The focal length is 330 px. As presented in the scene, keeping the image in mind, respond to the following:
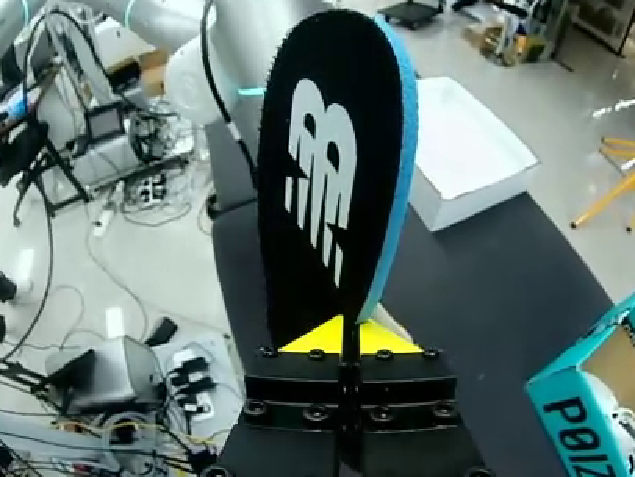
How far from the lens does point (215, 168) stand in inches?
30.45

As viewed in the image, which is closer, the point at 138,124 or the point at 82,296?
the point at 82,296

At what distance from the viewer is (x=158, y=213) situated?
5.544 ft

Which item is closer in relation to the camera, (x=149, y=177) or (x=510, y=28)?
(x=149, y=177)

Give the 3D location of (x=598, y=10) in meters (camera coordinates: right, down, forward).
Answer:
(4.408, -3.520, 2.828)

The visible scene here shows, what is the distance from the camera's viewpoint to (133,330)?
4.399 ft

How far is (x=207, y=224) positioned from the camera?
5.352 feet

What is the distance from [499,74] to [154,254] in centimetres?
302.6

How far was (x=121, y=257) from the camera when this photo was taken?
5.106ft

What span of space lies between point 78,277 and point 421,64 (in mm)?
2993

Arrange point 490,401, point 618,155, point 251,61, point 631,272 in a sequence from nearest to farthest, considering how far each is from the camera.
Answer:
point 251,61 → point 490,401 → point 631,272 → point 618,155

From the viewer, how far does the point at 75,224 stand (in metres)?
1.685

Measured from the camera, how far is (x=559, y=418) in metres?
0.362

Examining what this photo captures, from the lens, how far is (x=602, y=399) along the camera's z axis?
1.111ft

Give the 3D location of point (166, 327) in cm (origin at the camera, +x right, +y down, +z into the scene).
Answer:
(-66.2, 40.0, 131.0)

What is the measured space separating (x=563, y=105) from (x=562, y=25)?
1283mm

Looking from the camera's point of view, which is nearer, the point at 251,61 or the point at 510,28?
the point at 251,61

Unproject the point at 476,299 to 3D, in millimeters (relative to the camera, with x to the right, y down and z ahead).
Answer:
(285, 118, 549)

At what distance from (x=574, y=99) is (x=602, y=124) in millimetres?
379

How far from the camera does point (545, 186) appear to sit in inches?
64.87

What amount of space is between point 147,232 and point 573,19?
4.550 metres

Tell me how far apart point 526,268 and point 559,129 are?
2152 mm

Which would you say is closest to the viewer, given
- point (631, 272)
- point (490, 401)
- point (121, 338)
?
point (490, 401)
